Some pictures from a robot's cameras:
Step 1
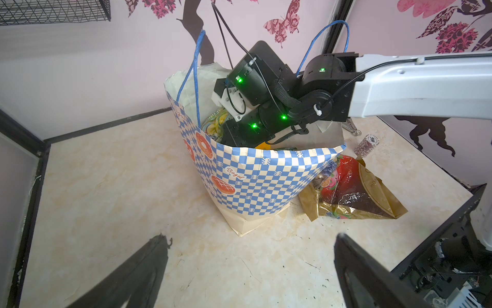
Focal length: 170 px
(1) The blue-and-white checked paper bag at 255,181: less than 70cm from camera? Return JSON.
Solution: {"answer": true}
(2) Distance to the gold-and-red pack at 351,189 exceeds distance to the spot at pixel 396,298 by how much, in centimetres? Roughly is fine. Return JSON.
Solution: {"answer_cm": 38}
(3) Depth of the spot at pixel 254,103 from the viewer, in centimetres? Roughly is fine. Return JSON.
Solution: {"answer_cm": 26}
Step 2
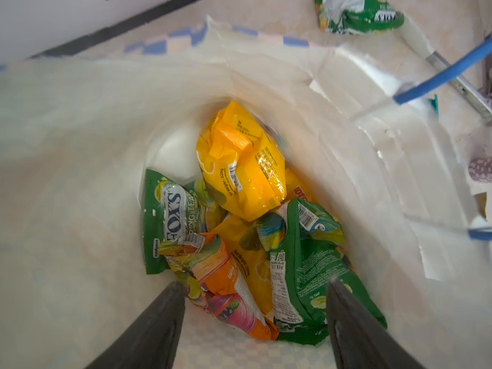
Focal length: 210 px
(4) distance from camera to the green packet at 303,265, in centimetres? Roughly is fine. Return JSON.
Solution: {"answer_cm": 22}
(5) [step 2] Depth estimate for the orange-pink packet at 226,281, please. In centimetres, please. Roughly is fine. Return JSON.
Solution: {"answer_cm": 23}
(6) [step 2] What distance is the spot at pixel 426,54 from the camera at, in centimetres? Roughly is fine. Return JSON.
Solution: {"answer_cm": 33}
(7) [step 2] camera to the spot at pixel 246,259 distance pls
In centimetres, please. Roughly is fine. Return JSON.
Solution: {"answer_cm": 30}
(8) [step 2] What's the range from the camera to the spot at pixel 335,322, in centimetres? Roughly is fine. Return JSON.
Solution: {"answer_cm": 9}
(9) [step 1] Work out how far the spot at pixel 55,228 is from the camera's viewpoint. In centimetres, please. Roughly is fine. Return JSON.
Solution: {"answer_cm": 41}
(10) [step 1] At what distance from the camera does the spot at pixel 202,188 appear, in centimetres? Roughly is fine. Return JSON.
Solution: {"answer_cm": 49}
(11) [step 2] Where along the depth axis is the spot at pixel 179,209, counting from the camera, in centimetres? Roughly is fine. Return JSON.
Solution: {"answer_cm": 32}
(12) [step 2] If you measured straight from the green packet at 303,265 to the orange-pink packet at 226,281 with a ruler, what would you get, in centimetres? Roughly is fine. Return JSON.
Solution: {"answer_cm": 9}
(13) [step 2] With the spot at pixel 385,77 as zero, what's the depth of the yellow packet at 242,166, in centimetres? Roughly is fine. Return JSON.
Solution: {"answer_cm": 16}
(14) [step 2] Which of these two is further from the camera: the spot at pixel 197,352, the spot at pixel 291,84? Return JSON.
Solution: {"answer": "spot at pixel 197,352"}
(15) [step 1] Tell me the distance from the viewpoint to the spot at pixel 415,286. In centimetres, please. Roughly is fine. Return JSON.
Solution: {"answer_cm": 39}
